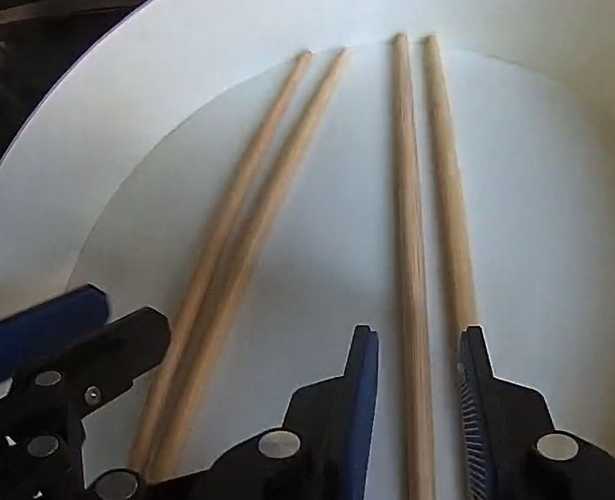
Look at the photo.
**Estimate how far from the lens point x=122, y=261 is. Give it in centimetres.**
21.7

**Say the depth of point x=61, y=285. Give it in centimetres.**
22.7

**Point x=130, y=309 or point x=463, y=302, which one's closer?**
point x=463, y=302

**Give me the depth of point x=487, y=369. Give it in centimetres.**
9.9

